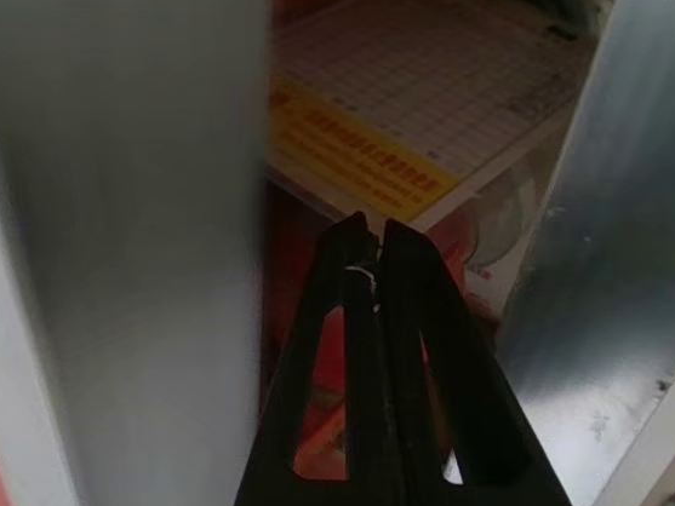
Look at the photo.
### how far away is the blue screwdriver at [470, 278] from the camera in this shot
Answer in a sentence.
I can't answer that: there isn't a blue screwdriver in the photo.

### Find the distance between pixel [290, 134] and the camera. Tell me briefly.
Roughly 327 millimeters from the viewpoint.

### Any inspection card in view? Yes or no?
Yes

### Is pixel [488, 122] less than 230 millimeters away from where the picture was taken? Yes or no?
No

